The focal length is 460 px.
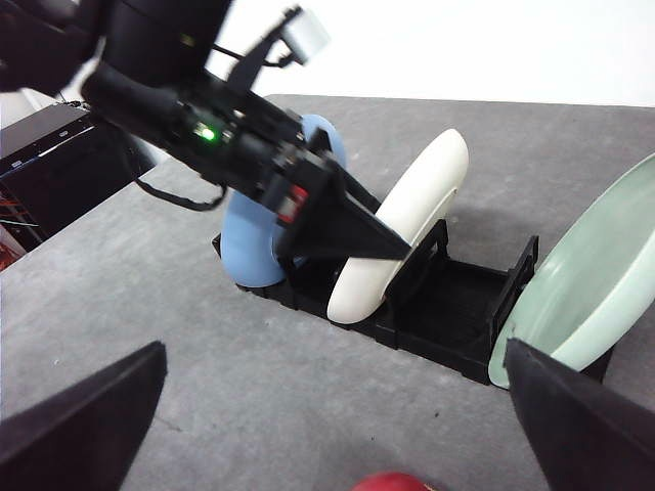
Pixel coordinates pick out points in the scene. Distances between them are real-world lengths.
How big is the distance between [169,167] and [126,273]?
1.042 feet

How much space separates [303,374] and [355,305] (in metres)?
0.117

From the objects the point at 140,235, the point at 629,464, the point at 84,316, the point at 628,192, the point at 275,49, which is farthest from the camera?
the point at 140,235

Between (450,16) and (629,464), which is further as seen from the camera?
(450,16)

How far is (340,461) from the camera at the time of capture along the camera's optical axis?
36.9 cm

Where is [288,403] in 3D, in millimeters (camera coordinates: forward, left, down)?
(422, 44, 145)

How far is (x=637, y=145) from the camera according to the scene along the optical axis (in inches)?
22.04

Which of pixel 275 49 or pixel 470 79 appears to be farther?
pixel 470 79

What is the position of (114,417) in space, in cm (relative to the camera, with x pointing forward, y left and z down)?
(9.1, 4.4, 3.4)

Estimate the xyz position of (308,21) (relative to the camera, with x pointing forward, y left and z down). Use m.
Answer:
(0.295, 0.018, -0.141)

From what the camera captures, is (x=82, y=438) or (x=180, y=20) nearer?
(x=82, y=438)

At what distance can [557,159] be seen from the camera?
1.915ft

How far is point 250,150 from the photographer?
302 mm

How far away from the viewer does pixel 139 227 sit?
2.489 ft

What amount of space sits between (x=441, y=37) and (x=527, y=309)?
19.95 inches

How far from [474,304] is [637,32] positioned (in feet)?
1.360

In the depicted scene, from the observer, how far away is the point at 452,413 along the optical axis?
1.226 feet

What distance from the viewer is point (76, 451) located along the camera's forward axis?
8.1 centimetres

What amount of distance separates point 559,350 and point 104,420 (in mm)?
236

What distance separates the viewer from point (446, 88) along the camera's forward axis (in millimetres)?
784

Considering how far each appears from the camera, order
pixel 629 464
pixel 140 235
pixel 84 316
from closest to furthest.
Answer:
pixel 629 464, pixel 84 316, pixel 140 235

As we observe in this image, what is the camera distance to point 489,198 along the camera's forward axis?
563mm

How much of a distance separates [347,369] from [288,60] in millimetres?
272
